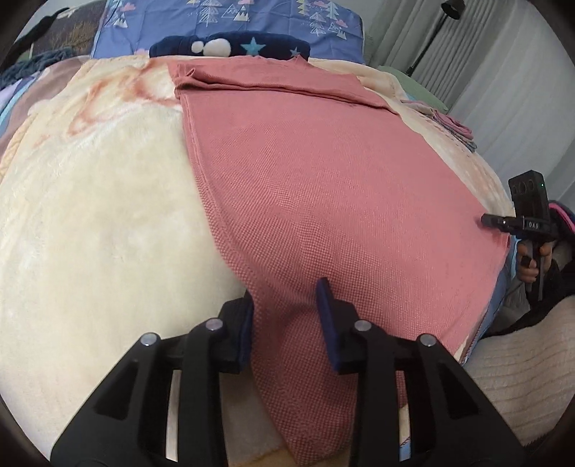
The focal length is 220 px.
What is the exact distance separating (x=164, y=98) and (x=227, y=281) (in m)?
0.232

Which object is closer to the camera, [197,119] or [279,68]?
[197,119]

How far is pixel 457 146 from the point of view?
39.2cm

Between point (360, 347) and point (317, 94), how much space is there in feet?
1.125

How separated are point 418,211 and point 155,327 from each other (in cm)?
22.4

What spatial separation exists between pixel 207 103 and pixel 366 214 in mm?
199

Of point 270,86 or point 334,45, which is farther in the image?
point 334,45

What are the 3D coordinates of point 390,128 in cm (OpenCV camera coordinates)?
(16.5, -16.0, 29.9)

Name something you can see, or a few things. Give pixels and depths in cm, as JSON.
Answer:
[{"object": "pink garment", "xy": [323, 187], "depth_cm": 16.6}]

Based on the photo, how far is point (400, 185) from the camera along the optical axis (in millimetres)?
203

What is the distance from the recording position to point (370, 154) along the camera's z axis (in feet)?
0.727

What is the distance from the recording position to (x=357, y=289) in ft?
0.401

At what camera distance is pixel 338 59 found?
96.6cm

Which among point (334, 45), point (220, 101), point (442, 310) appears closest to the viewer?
point (442, 310)

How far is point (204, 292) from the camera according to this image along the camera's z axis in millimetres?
101

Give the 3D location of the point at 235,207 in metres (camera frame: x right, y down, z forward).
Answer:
(-0.032, -0.012, 0.133)

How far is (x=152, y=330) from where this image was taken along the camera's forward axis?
8.1 cm

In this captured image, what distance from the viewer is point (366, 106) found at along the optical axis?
13.46 inches
